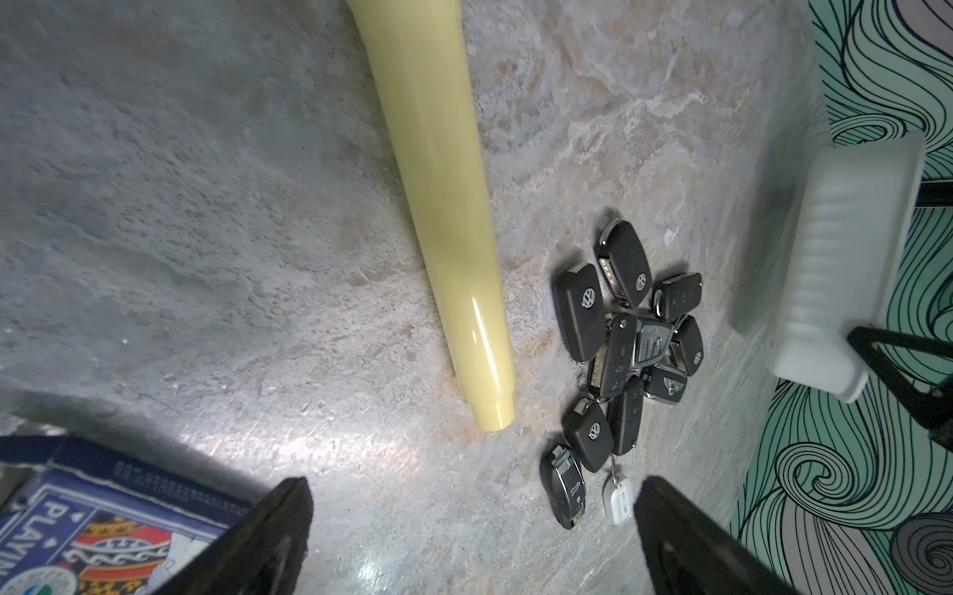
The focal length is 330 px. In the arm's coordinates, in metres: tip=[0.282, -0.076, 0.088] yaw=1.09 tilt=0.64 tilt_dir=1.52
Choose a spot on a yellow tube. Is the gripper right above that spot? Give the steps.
Yellow tube: at (412, 31)
Going straight down, the gripper lands at: (376, 384)
Offset right in the picture ≈ 0.008 m
Offset up in the picture ≈ 0.127 m
Picture right, in the arm's axes = (cos(yaw), sin(yaw)) = (cos(1.09), sin(1.09)) = (0.462, 0.887)
Picture up, in the arm's axes = (-sin(yaw), cos(yaw)) = (-0.887, 0.462)
Move = offset right · picture right + offset up · picture up = 0.008 · (0.462, 0.887) + 0.127 · (-0.887, 0.462) = (-0.109, 0.066) m
Target = tip + move = (0.282, -0.076) + (-0.109, 0.066) = (0.173, -0.010) m
Length of the move = √((-0.109)² + 0.066²) = 0.127 m
Lined up (within 0.02 m)? 0.127 ≥ 0.02, so no
